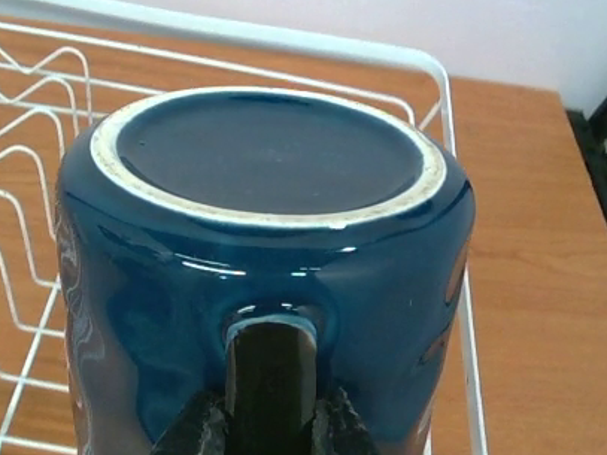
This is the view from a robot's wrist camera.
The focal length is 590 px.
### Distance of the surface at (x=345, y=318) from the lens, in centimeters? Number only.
9.8

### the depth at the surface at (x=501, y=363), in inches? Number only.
15.4

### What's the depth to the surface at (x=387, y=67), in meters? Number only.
0.544

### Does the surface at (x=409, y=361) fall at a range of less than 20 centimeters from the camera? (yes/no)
yes

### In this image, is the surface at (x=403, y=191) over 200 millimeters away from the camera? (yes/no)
no

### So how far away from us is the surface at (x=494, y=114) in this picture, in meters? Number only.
0.537

